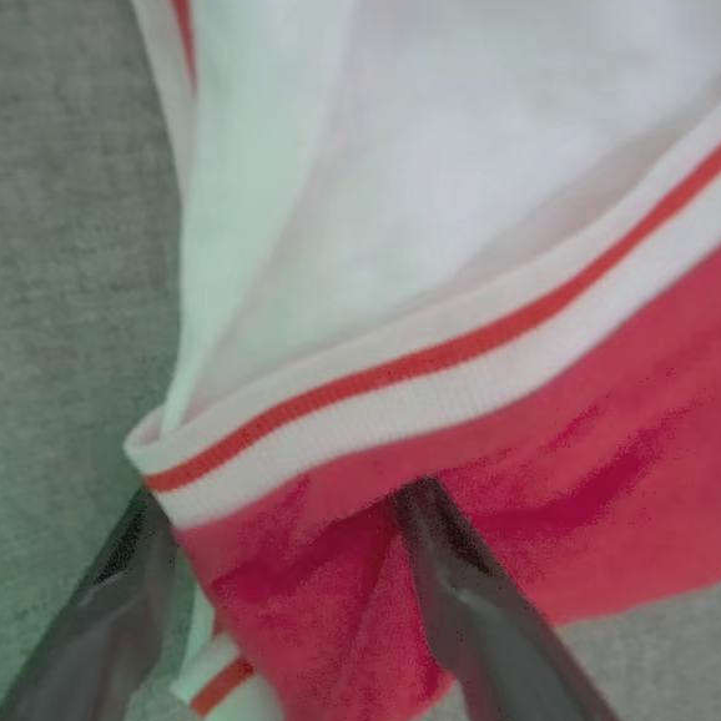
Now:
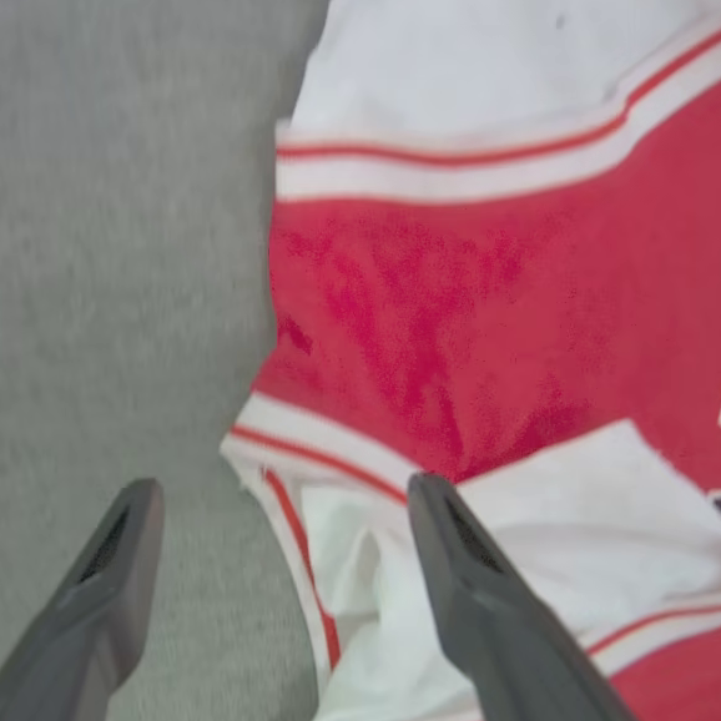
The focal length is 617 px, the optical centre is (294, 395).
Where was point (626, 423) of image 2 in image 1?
moved
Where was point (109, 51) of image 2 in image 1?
out of view
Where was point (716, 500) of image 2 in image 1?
moved
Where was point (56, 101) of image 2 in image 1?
out of view
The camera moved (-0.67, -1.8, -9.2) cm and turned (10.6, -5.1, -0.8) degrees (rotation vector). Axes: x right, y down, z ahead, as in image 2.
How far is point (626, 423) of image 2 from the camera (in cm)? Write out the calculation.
Same point in image 1: it moved, so can't triangulate
Depth by eye ≈ 19.8 cm
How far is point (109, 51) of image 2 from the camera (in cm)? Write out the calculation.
Same point in image 1: out of view, so can't triangulate
Depth by eye ≈ 19.7 cm
